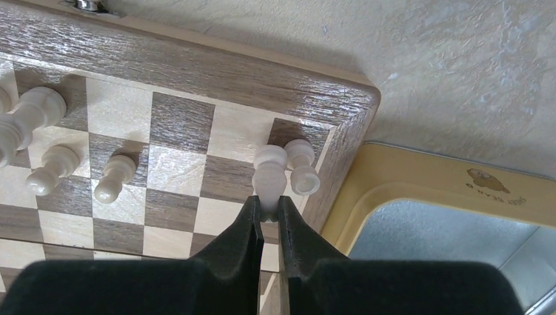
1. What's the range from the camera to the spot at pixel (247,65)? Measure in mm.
153 millimeters.
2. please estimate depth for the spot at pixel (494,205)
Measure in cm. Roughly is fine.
18 centimeters.
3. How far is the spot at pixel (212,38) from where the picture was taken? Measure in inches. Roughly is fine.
6 inches.
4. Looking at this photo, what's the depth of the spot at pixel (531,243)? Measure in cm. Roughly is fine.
26 centimeters.
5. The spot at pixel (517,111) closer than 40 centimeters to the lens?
Yes.
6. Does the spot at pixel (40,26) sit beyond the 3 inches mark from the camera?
Yes.
